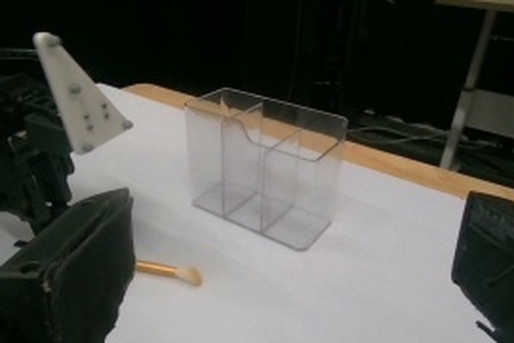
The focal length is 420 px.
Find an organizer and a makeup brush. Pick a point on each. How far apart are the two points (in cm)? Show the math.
Organizer: at (284, 153), depth: about 31.2 cm
Makeup brush: at (187, 275), depth: about 31.3 cm
Difference across the image: about 11.8 cm
Depth difference = 31.3 - 31.2 = 0.1 cm
Distance = sqrt(difference across the image^2 + depth difference^2) = sqrt(11.8^2 + 0.1^2) = 11.8 cm
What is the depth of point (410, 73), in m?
2.083
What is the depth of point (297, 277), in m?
0.322
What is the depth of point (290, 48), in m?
1.486
